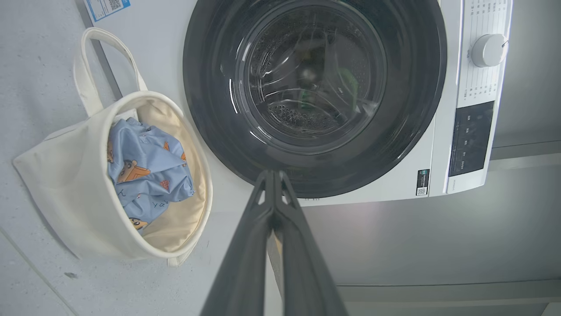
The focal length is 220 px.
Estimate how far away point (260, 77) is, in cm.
47.3
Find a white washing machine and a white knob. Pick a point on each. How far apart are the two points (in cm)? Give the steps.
White washing machine: pixel (334, 91), depth ≈ 45.1 cm
White knob: pixel (489, 49), depth ≈ 34.7 cm
Difference across the image ≈ 25.1 cm
Depth difference = 45.1 − 34.7 = 10.4 cm
Total distance = √(difference across the image² + depth difference²) = √(25.1² + 10.4²) = 27.2 cm
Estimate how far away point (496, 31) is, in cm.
34.4
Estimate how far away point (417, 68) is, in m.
0.365
